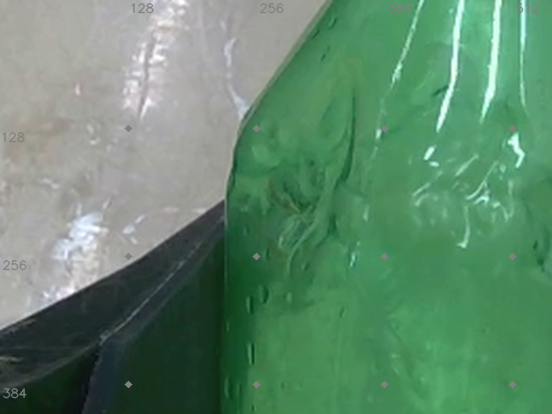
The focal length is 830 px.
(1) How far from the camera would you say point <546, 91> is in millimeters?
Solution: Depth: 92 millimeters.
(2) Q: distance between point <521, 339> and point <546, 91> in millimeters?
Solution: approx 29 millimeters
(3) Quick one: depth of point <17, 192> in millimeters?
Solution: Approximately 315 millimeters.
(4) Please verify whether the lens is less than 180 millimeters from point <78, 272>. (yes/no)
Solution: no
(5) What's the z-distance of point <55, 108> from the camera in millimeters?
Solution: Roughly 319 millimeters.
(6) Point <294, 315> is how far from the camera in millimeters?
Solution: Point <294, 315> sits about 102 millimeters away.
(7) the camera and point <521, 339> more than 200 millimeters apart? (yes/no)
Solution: no
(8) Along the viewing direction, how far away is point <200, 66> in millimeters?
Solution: Estimated at 321 millimeters.
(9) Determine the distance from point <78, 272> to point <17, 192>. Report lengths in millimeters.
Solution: The distance is about 36 millimeters.
